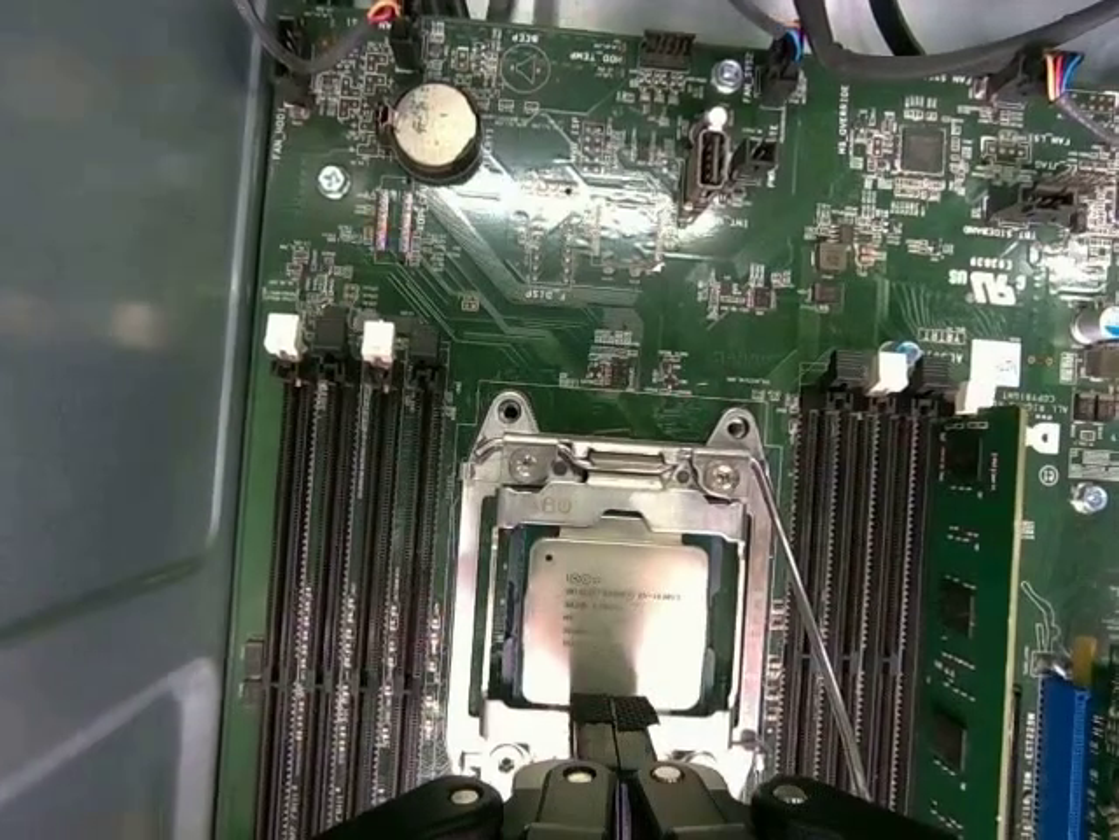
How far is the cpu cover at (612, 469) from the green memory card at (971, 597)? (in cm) 8.3 cm
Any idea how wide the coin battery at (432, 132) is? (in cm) 2.4 cm
